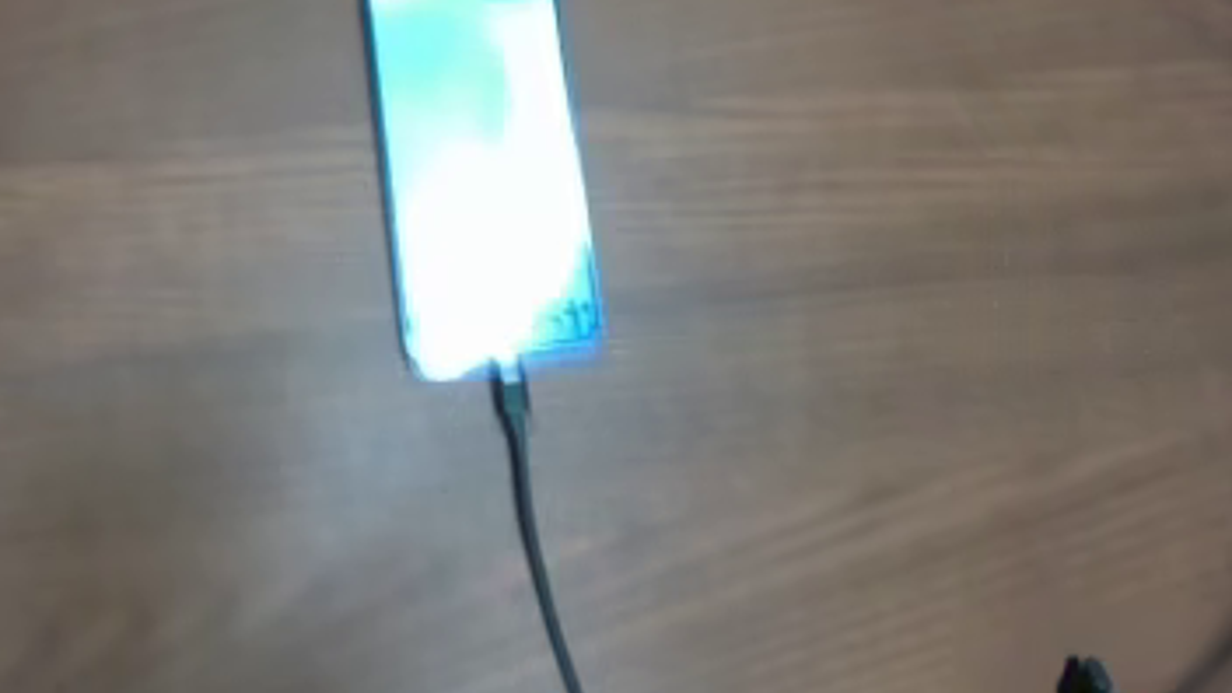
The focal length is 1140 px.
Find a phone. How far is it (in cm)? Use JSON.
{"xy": [498, 306], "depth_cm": 43.0}
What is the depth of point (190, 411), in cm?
41.4
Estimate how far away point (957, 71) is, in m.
0.49
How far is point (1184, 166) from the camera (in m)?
0.50
